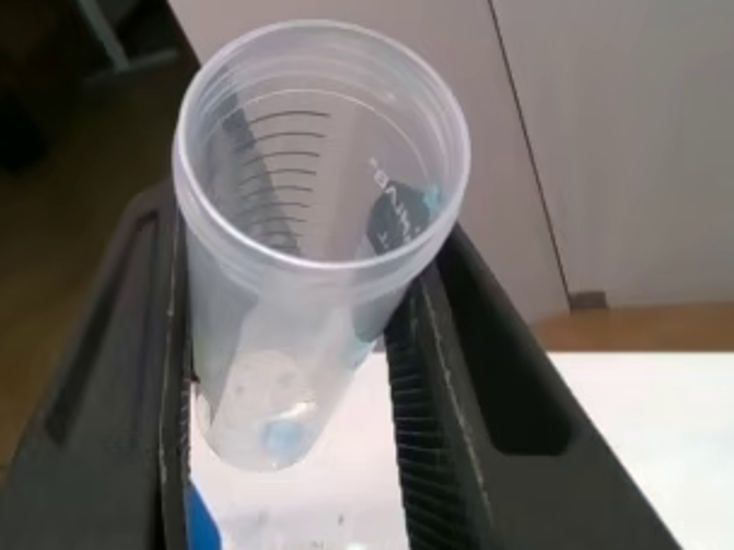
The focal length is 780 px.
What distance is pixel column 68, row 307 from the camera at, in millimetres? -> I'd estimate 2151 mm.
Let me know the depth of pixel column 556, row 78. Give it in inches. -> I'd say 45.1 in.
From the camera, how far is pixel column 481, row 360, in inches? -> Roughly 3.7 in.
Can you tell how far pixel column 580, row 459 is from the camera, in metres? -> It's roughly 0.084 m from the lens.
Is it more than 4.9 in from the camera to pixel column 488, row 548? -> No
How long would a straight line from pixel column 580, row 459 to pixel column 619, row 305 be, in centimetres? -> They're about 140.6 cm apart.
